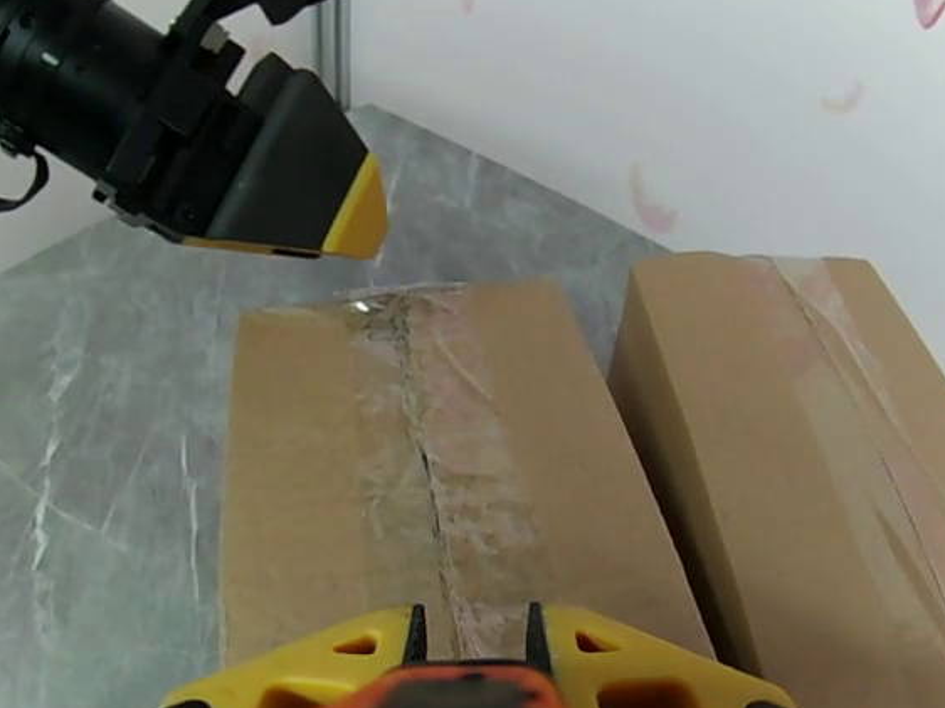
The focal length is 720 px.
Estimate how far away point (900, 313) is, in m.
0.28
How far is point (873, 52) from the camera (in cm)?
41.8
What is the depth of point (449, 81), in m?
0.70
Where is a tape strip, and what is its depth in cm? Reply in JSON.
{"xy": [451, 523], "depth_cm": 20.1}
